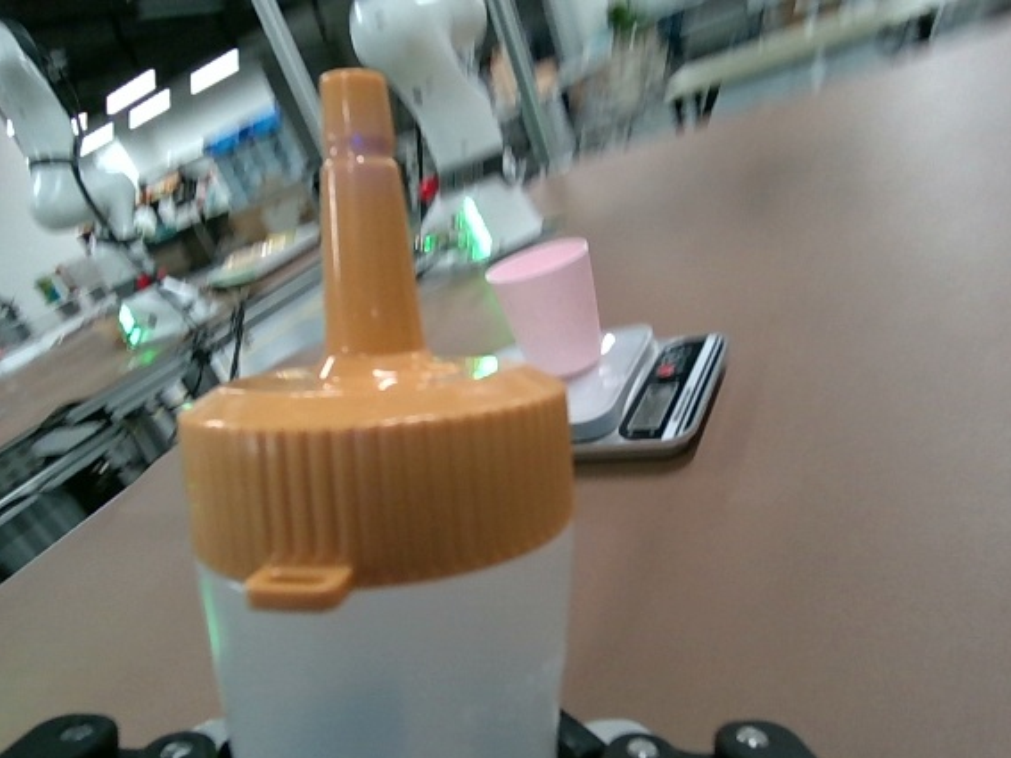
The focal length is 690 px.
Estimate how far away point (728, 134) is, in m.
1.287
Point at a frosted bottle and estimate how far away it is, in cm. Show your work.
Pixel: (389, 641)
Edges: (184, 462), (573, 462)
Apparent size = 573 − 184 = 389 px
Actual size ≈ 5.0 cm
Depth = focal length × actual size / apparent size = 690 × 5.0 / 389 = 8.9 cm
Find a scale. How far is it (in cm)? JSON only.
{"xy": [664, 396], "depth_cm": 46.8}
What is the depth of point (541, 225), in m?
1.115
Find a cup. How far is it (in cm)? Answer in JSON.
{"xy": [553, 305], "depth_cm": 47.3}
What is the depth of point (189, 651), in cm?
44.5
